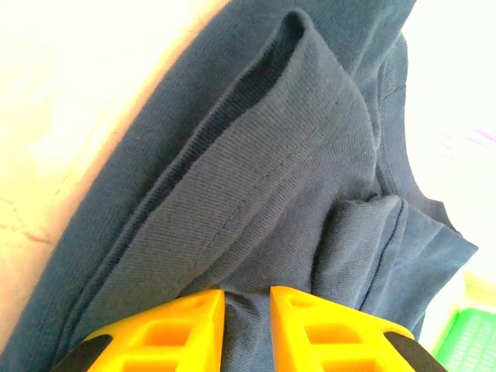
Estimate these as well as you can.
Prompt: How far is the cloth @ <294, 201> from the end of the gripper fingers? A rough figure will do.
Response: The fingertips are 3cm from the cloth @ <294, 201>.

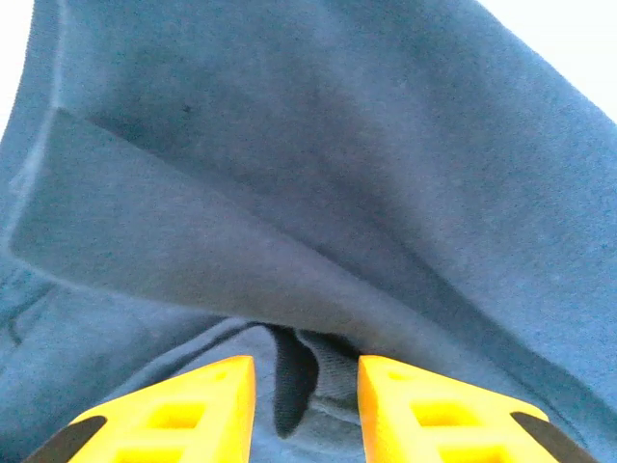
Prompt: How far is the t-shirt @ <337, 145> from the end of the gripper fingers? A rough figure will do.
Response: The fingertips are 6cm from the t-shirt @ <337, 145>.

